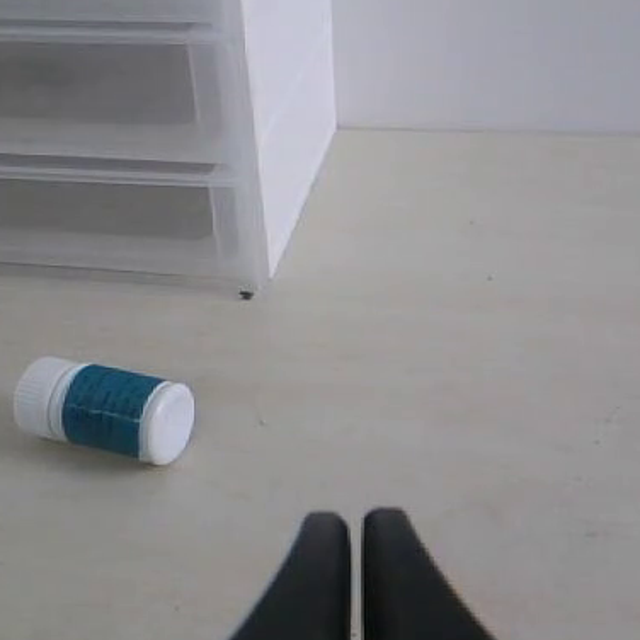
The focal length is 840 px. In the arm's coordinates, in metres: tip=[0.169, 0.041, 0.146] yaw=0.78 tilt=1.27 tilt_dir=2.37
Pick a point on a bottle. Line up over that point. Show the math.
Bottle: pixel (102, 407)
Going straight down, the gripper lands: below the image
Offset right in the image ≈ -0.111 m
Offset up in the image ≈ 0.193 m
Image right, in the arm's axes = (cos(yaw), sin(yaw)) = (cos(0.78), sin(0.78)) = (0.711, 0.703)
Image up, in the arm's axes = (-sin(yaw), cos(yaw)) = (-0.703, 0.711)
Move = offset right × image right + offset up × image up = -0.111 × (0.711, 0.703) + 0.193 × (-0.703, 0.711) = (-0.215, 0.059) m
New position = tip + move = (0.169, 0.041) + (-0.215, 0.059) = (-0.046, 0.100) m
Length of the move = √((-0.215)² + 0.059²) = 0.223 m
Already lined up (within 0.02 m)? 0.223 ≥ 0.02, so no
